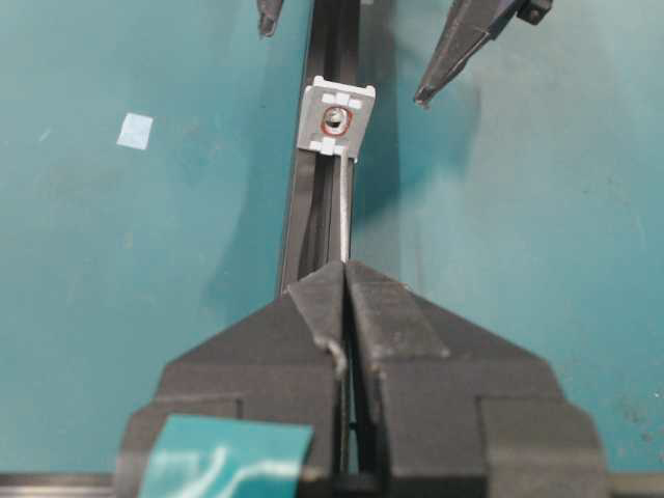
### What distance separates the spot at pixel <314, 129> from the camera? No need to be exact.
Roughly 213 millimeters.

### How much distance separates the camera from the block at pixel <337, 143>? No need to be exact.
218 millimeters, roughly.

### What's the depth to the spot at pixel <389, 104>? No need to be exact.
It's about 303 millimeters away.

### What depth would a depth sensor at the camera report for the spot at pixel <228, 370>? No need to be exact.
That's 82 millimeters.

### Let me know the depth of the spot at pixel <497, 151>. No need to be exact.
Close to 300 millimeters.

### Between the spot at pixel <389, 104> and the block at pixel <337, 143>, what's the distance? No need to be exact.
Close to 95 millimeters.

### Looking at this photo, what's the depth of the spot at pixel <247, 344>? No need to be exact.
Estimated at 91 millimeters.

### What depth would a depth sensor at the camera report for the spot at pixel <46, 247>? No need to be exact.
Somewhere near 221 millimeters.

